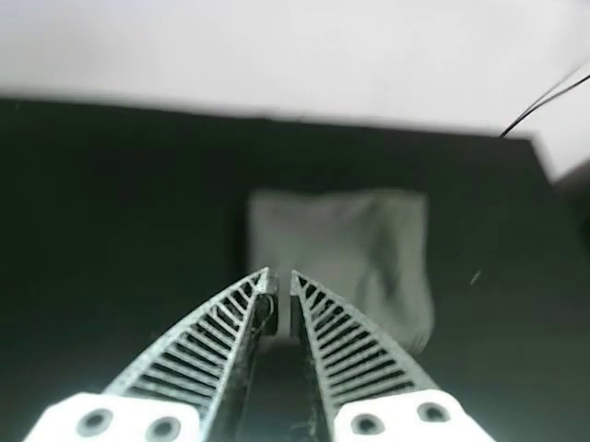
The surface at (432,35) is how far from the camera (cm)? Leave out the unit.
50.6
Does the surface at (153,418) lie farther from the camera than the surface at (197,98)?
Nope
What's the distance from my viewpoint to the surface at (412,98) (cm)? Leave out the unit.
58.0
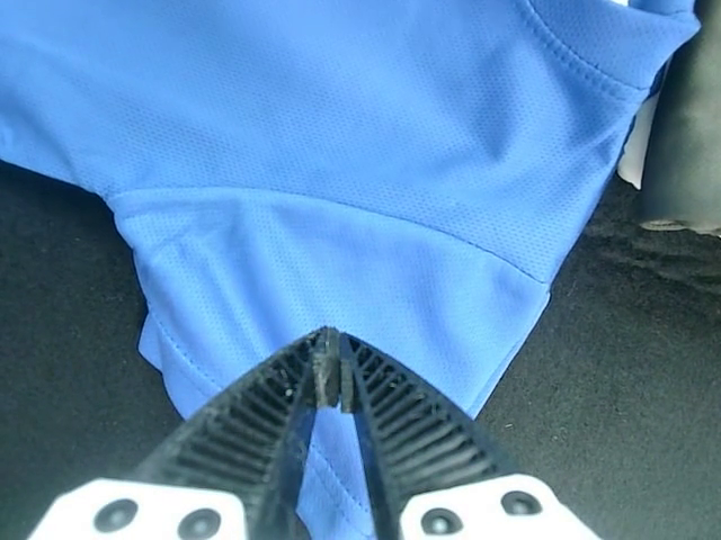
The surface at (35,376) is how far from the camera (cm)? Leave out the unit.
18.4
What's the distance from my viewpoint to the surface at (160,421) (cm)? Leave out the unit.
18.8
